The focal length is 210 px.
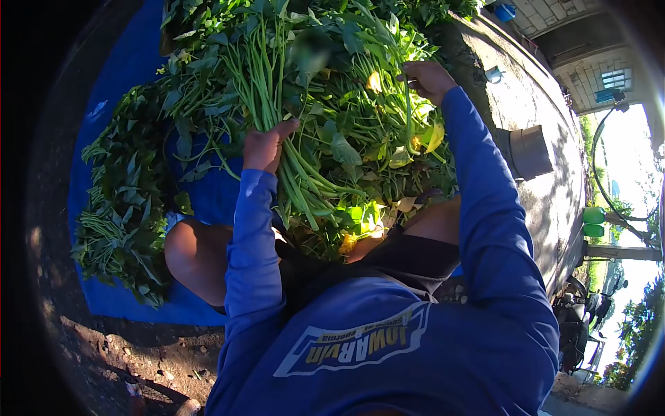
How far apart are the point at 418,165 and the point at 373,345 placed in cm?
65.0

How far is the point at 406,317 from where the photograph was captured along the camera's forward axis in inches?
10.66

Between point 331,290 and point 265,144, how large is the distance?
26.2cm

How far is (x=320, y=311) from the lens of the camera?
12.02 inches

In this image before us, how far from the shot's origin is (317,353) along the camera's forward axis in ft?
0.771

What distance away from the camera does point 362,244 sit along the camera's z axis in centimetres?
71.7

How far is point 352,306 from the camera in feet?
1.050

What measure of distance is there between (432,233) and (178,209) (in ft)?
2.834

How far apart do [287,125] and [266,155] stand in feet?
0.228

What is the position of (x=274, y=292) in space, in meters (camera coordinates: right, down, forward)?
(-0.129, 0.130, 0.324)

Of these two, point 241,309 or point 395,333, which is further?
point 241,309

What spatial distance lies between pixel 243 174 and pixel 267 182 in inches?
1.64

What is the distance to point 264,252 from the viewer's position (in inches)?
12.27

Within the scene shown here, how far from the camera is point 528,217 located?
85.9 cm

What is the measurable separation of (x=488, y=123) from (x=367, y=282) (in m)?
0.883

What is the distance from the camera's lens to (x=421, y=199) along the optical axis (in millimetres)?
841

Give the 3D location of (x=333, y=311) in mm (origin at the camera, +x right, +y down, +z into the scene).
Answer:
(-29, 151, 307)

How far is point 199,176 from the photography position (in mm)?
624

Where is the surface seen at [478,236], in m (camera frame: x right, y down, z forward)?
(0.199, 0.034, 0.293)
